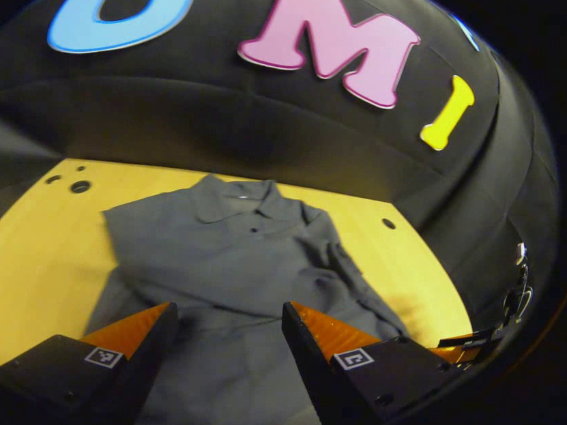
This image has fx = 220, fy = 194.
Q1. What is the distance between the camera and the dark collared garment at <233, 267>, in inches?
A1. approximately 11 in

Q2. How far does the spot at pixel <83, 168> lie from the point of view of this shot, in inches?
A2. approximately 14 in

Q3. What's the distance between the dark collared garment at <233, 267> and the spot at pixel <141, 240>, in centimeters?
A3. approximately 15 cm

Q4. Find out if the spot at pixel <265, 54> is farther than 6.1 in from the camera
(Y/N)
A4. Y

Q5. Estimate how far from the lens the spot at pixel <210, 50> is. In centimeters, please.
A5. approximately 25 cm

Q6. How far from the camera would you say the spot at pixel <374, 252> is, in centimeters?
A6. approximately 48 cm

